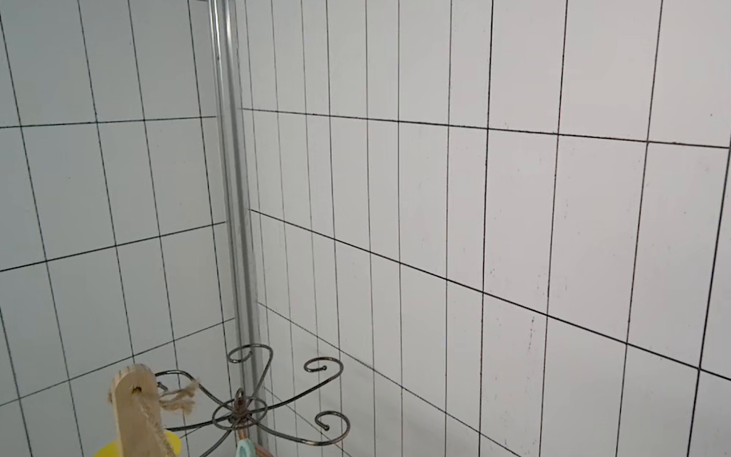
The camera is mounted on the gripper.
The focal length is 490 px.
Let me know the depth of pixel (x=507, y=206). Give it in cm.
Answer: 46.0 cm
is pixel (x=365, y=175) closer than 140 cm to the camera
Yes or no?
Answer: yes
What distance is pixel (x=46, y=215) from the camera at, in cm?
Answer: 74.5 cm
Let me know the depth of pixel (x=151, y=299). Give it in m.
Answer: 0.850 m
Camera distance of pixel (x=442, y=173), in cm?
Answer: 52.1 cm
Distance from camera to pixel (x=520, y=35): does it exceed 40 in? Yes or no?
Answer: no
